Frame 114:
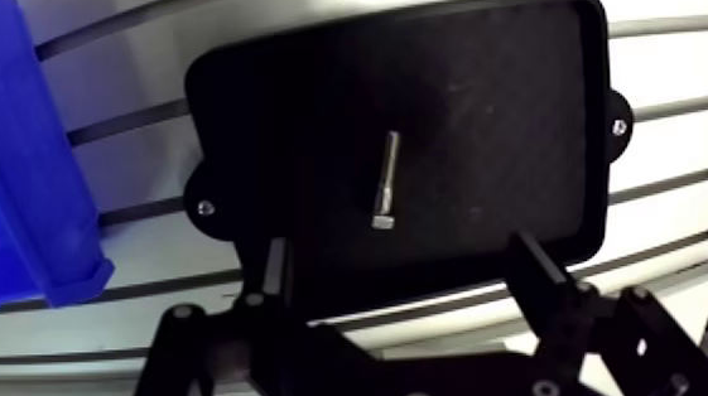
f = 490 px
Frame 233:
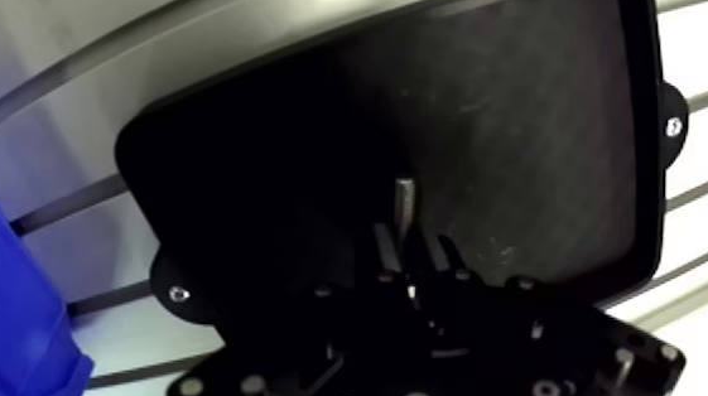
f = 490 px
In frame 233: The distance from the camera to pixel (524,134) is 176 mm.
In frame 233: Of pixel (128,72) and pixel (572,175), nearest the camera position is pixel (128,72).
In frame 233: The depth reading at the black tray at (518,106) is 170 mm.
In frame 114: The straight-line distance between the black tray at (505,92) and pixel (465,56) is 28 mm.
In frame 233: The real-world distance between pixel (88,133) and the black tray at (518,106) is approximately 162 mm.
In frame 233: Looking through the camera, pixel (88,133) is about 164 mm away.
